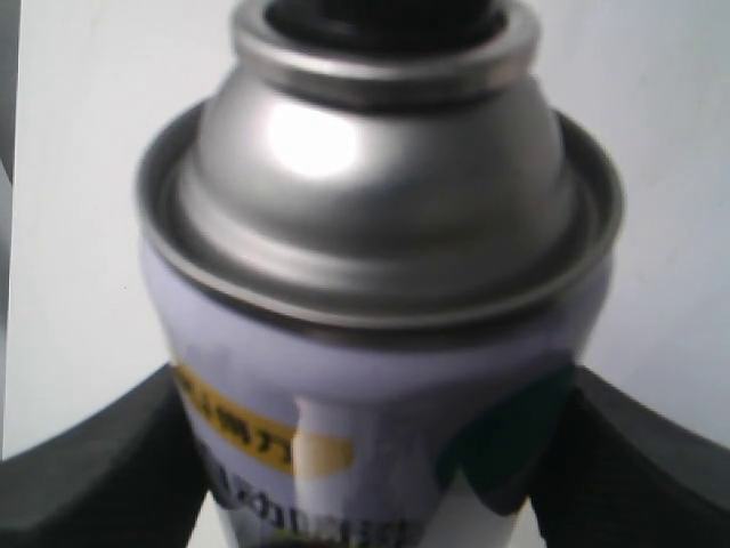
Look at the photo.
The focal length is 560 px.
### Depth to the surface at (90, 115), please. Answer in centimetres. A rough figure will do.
Maybe 38 centimeters.

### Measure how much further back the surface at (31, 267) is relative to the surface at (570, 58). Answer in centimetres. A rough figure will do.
Something like 29 centimeters.

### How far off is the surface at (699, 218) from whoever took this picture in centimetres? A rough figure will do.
18 centimeters or so.

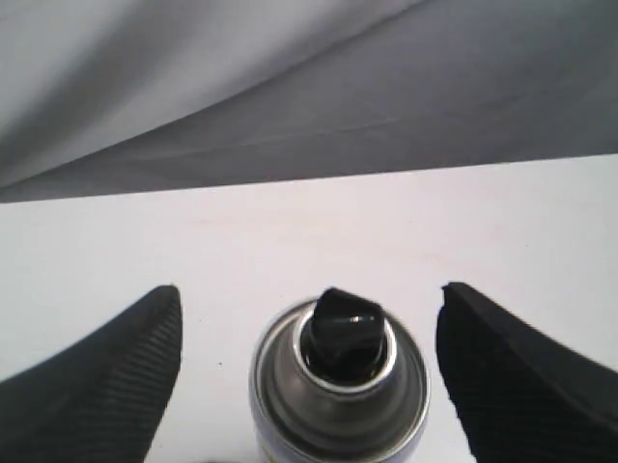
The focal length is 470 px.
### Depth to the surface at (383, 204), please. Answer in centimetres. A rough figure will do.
Maybe 40 centimeters.

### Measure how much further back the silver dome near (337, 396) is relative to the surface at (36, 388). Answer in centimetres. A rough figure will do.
Something like 7 centimeters.

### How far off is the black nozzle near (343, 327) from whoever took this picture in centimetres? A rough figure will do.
14 centimeters or so.

